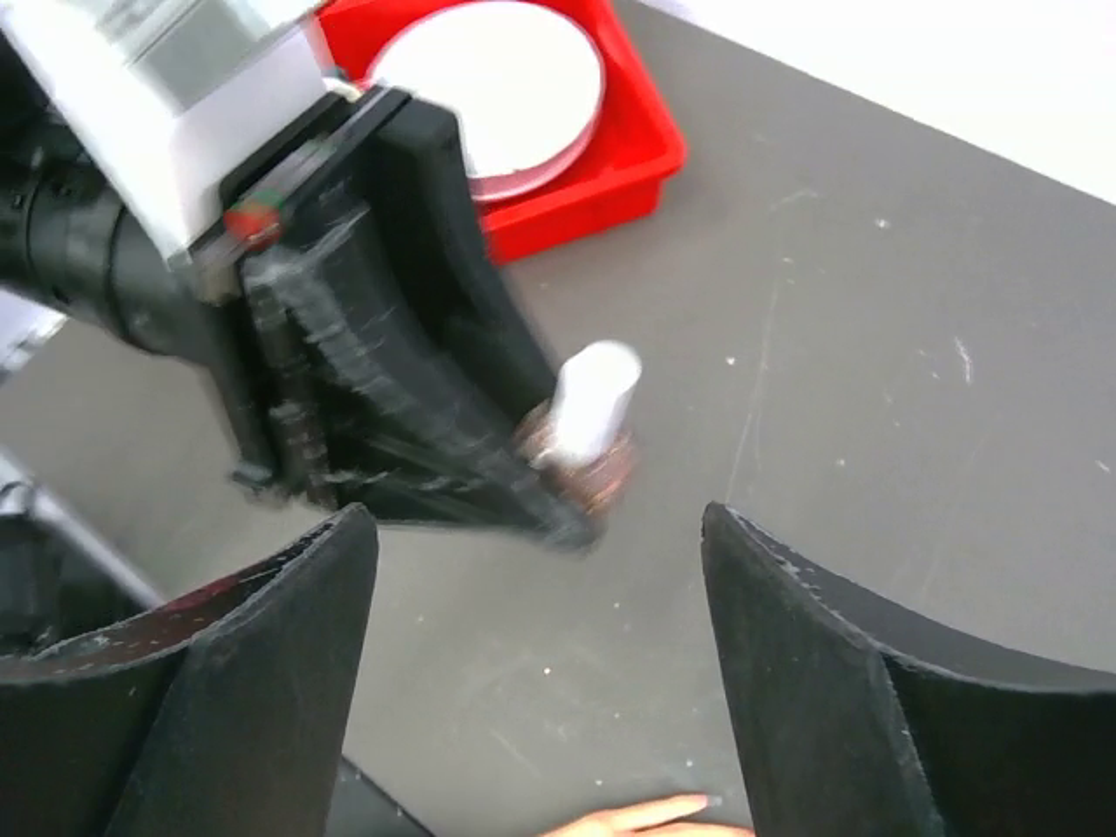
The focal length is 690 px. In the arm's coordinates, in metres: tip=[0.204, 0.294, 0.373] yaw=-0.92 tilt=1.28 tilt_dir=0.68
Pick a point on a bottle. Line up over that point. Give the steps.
Bottle: pixel (585, 445)
Going straight down, the gripper lands at: (594, 654)
Offset right in the image ≈ 0.009 m
Offset up in the image ≈ 0.025 m
Image right, in the arm's axes = (cos(yaw), sin(yaw)) = (cos(-0.92), sin(-0.92)) = (0.606, -0.796)
Image up, in the arm's axes = (-sin(yaw), cos(yaw)) = (0.796, 0.606)
Move = offset right × image right + offset up × image up = 0.009 × (0.606, -0.796) + 0.025 × (0.796, 0.606) = (0.025, 0.008) m
Target = tip + move = (0.204, 0.294) + (0.025, 0.008) = (0.229, 0.302) m
Distance to move = √(0.025² + 0.008²) = 0.026 m
Lined up before moving (within 0.02 m)? 0.026 ≥ 0.02, so no
